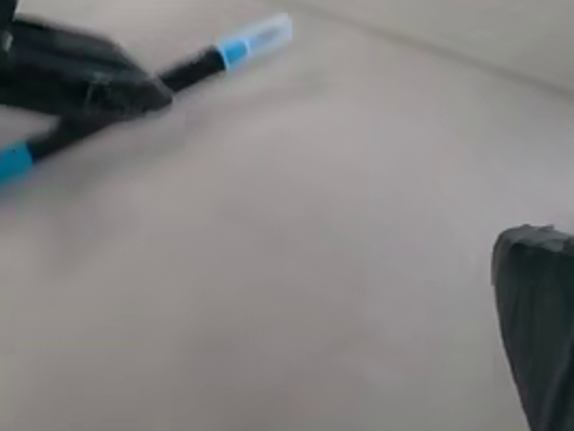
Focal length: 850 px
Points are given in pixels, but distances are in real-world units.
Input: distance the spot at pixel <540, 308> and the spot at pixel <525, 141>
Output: 0.239 m
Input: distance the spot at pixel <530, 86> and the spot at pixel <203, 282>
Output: 0.164 m
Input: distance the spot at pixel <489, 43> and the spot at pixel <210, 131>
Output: 0.132 m
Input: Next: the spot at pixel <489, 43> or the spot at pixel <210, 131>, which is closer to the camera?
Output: the spot at pixel <210, 131>
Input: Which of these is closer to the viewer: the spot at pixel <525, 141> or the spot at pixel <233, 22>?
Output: the spot at pixel <525, 141>
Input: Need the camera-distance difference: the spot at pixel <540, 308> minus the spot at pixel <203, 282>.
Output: -0.170 m
